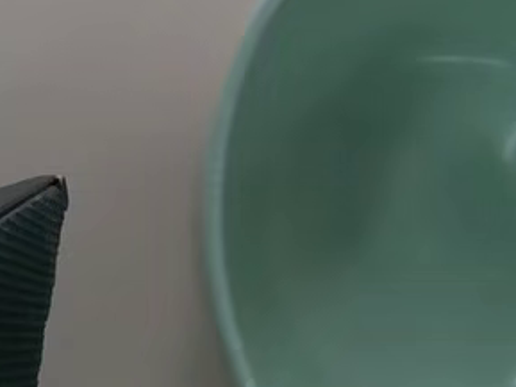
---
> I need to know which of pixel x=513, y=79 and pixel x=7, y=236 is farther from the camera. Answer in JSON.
{"answer": "pixel x=513, y=79"}
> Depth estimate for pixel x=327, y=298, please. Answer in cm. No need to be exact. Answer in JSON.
{"answer_cm": 16}
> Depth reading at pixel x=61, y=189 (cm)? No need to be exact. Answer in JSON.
{"answer_cm": 10}
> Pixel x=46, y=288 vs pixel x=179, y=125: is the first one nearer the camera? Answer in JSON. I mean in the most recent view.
{"answer": true}
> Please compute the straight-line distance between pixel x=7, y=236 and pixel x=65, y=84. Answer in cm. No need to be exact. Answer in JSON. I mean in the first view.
{"answer_cm": 9}
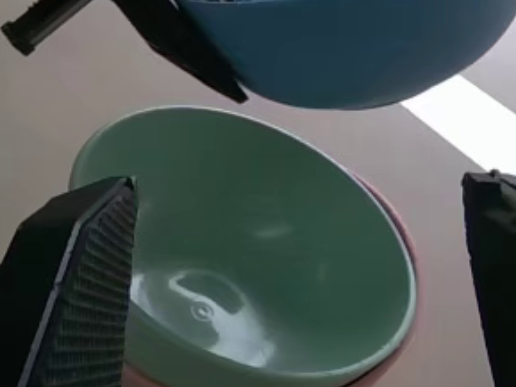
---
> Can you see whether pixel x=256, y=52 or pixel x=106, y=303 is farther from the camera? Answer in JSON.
{"answer": "pixel x=256, y=52"}
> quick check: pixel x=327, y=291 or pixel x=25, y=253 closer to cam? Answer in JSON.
{"answer": "pixel x=25, y=253"}
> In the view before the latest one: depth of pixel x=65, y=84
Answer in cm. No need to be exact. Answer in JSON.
{"answer_cm": 16}
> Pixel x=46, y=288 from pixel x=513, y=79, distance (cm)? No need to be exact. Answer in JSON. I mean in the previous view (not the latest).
{"answer_cm": 14}
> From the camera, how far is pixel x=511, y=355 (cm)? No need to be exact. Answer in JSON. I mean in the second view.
{"answer_cm": 8}
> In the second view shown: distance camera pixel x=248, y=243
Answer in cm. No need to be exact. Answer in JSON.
{"answer_cm": 31}
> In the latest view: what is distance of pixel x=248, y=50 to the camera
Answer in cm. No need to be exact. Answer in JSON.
{"answer_cm": 23}
